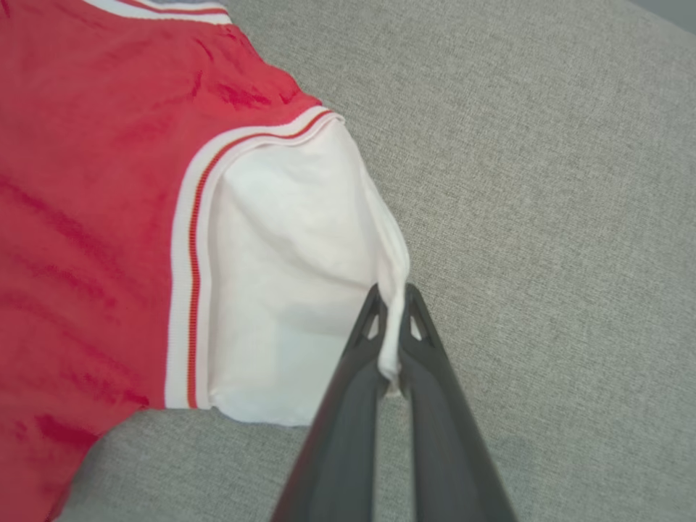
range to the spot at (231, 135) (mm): 160
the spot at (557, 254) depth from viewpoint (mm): 163
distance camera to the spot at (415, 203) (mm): 166
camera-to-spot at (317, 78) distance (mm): 175
